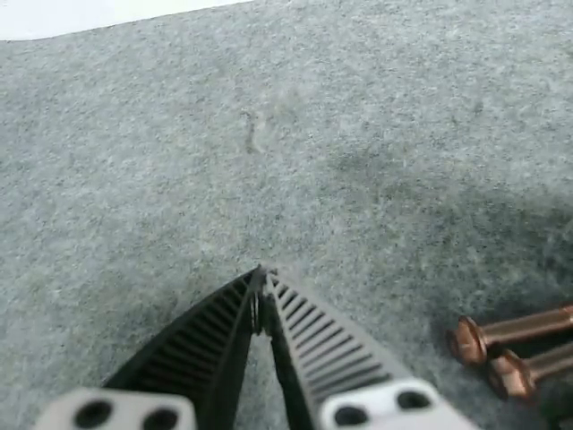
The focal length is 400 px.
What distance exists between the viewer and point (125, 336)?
0.618ft

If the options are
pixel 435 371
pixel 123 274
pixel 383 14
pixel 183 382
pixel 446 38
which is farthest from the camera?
pixel 383 14

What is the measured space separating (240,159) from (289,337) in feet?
0.529

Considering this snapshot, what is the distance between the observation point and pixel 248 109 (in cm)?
27.1

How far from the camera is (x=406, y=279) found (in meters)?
0.180

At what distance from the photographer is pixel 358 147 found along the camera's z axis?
23.3 centimetres

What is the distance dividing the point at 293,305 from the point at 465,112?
0.595 feet

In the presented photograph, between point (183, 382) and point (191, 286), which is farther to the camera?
point (191, 286)

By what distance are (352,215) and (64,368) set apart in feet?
0.501

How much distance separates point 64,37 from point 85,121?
0.480 feet

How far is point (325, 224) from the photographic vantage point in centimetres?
20.5

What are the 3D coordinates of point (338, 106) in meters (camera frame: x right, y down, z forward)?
(0.033, -0.070, 0.258)

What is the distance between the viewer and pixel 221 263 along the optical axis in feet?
0.664

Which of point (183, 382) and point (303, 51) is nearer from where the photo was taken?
point (183, 382)

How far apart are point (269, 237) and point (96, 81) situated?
8.62 inches

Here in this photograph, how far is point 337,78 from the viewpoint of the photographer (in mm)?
276

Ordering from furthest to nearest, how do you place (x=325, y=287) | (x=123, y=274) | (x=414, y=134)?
1. (x=414, y=134)
2. (x=123, y=274)
3. (x=325, y=287)

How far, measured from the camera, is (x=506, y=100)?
0.767ft

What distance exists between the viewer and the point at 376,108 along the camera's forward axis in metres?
0.250

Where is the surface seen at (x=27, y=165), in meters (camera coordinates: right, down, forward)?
(-0.175, -0.034, 0.274)

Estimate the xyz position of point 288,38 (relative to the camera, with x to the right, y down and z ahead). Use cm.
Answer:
(0.1, -13.8, 31.6)

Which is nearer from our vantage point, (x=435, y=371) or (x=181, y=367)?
(x=181, y=367)

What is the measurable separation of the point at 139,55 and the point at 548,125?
0.301 m
